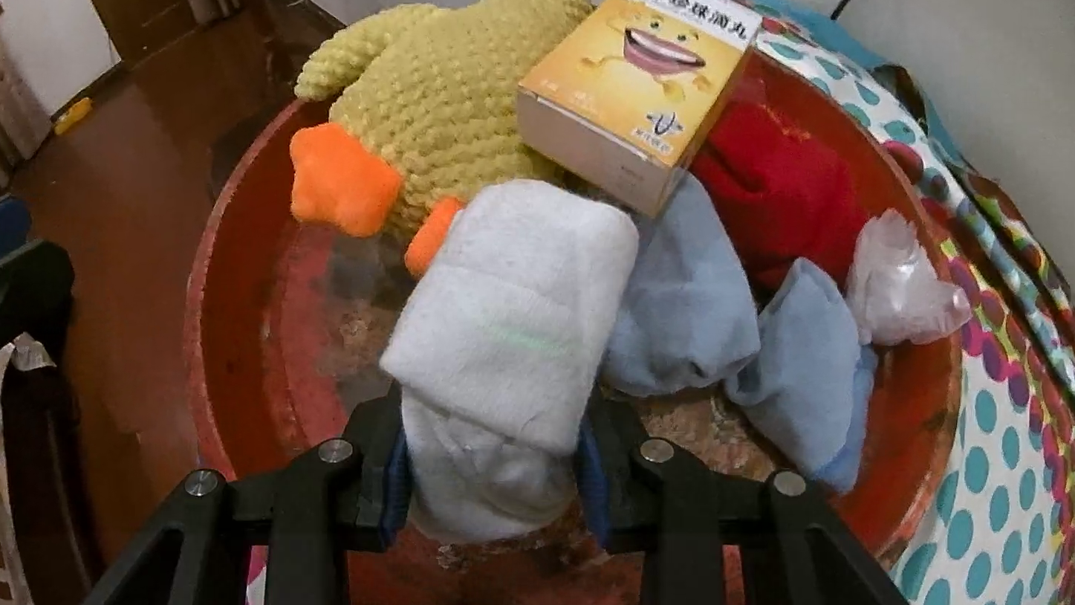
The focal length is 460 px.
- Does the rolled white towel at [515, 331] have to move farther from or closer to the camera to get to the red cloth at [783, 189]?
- farther
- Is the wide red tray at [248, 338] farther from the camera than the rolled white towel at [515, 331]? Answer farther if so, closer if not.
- farther
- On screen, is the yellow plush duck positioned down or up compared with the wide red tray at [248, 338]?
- up
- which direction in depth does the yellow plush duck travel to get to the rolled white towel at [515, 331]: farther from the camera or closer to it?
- closer
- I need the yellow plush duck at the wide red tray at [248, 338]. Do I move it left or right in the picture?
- left
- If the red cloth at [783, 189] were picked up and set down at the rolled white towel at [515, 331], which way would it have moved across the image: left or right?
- left
